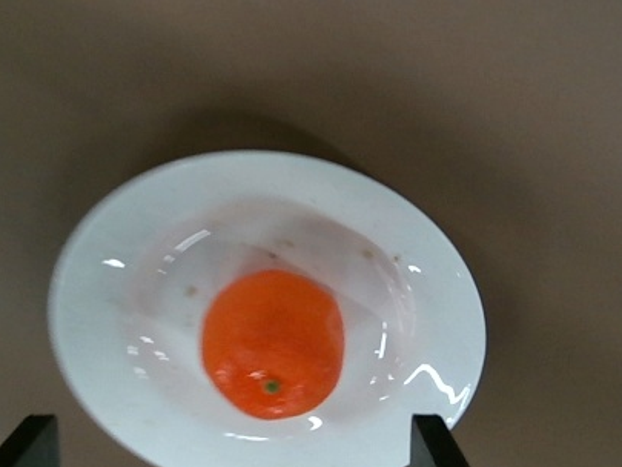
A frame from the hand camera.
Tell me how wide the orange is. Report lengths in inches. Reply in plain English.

It's about 2.8 inches across.

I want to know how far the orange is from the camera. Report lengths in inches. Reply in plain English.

I'd say 11.6 inches.

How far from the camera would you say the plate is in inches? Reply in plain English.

It's about 11.8 inches away.

